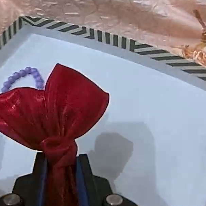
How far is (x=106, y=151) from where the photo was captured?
0.209 meters

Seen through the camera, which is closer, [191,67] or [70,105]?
[70,105]

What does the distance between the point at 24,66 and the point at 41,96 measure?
0.565 ft

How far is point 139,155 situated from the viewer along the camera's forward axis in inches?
8.08

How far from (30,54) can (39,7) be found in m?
0.077

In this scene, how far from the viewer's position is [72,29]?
26.6 cm

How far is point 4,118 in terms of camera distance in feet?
0.381

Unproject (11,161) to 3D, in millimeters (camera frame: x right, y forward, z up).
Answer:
(-98, 206, -64)

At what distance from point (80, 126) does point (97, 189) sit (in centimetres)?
4.7

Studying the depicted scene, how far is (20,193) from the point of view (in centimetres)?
7.9

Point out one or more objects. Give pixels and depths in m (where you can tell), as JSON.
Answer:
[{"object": "red fabric bow", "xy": [47, 108], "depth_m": 0.122}, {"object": "purple bead bracelet", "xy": [22, 74]}]

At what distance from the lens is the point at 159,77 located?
0.251 meters

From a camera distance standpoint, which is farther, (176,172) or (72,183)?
(176,172)

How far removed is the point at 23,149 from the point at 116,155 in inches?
3.98

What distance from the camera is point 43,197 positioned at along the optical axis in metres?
0.080

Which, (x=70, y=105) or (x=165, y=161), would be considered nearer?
(x=70, y=105)

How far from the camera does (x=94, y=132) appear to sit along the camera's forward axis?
220 mm

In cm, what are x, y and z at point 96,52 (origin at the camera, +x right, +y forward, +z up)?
(-0.8, 27.8, 6.8)
